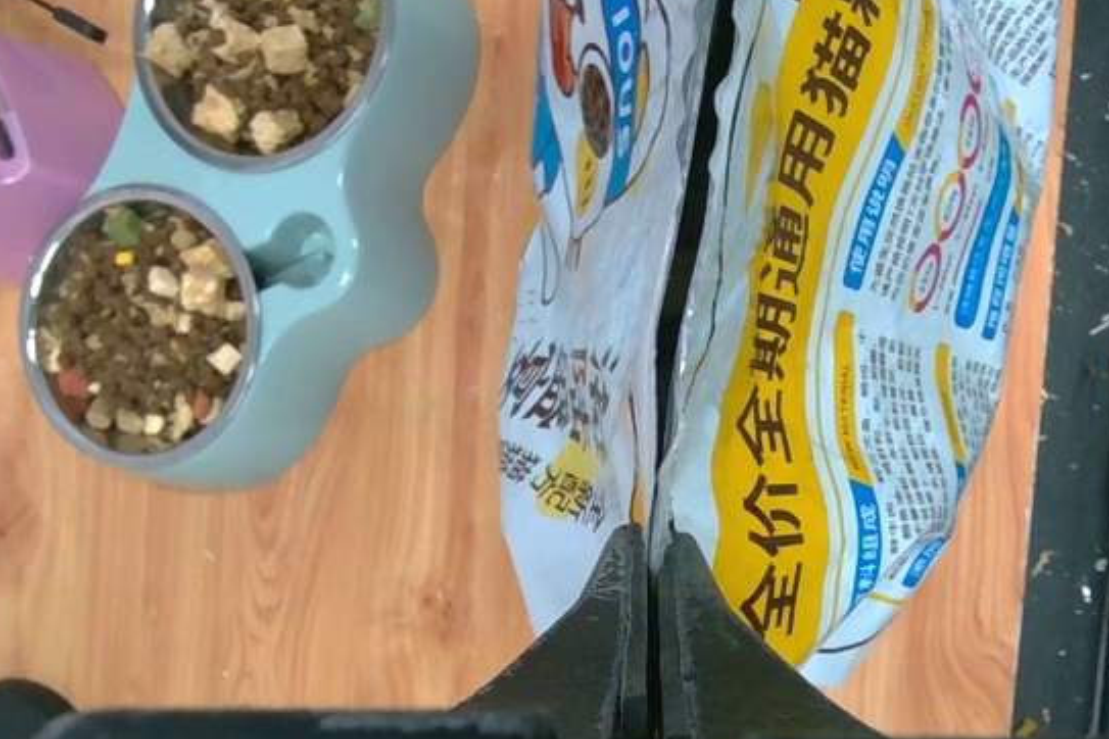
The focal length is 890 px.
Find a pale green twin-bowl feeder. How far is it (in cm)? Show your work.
Position in the image: (313, 215)
Opposite edges: (121, 129), (436, 289)
Apparent size = √((436 - 121)² + (289 - 129)²) = 353 px
Real size ≈ 16.3 cm
Depth = focal length · real size / apparent size = 890 · 16.3 / 353 = 41.1 cm
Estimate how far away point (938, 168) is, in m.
0.207
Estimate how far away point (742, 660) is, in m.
0.095
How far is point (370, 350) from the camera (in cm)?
44.4
